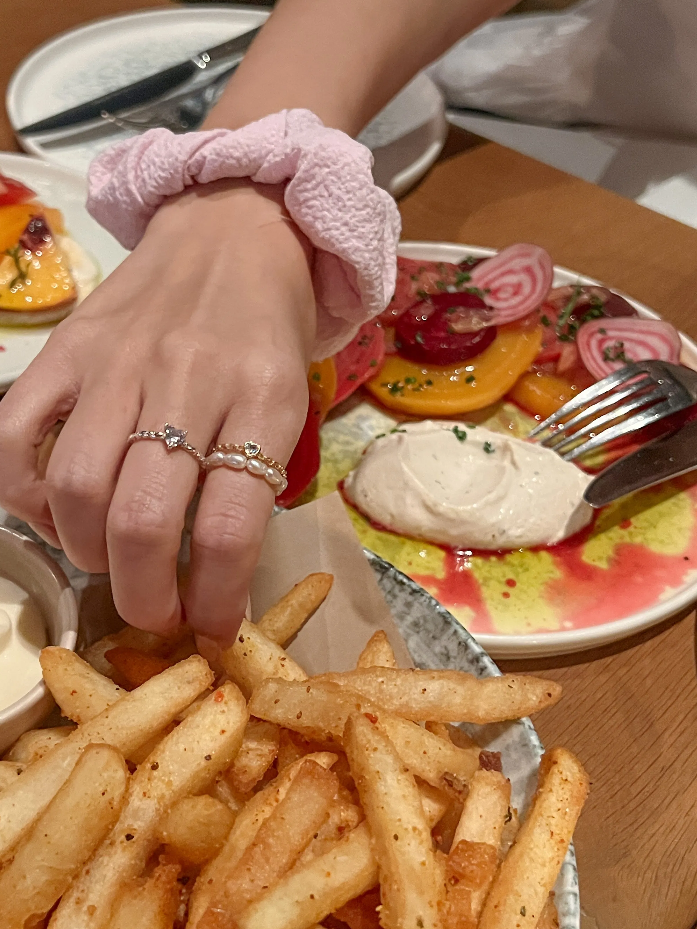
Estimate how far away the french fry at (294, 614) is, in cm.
23.7
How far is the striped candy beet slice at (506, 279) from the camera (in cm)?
41.6
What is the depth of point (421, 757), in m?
0.201
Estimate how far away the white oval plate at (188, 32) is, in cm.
54.1
